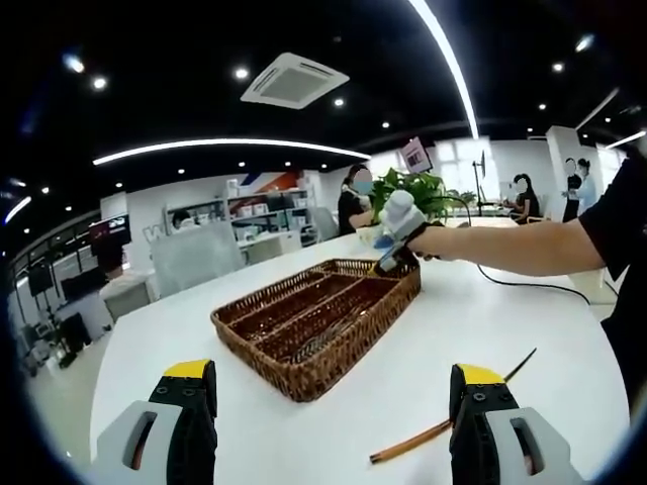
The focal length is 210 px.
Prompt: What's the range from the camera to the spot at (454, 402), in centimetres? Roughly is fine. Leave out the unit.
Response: 7

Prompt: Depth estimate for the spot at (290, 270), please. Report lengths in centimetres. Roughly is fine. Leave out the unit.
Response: 78

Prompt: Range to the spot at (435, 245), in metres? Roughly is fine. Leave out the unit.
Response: 0.34

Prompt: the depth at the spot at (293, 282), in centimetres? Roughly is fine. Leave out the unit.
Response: 47

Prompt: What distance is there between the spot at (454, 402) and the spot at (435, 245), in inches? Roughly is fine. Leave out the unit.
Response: 12

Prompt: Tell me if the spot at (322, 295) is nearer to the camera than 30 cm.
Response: No

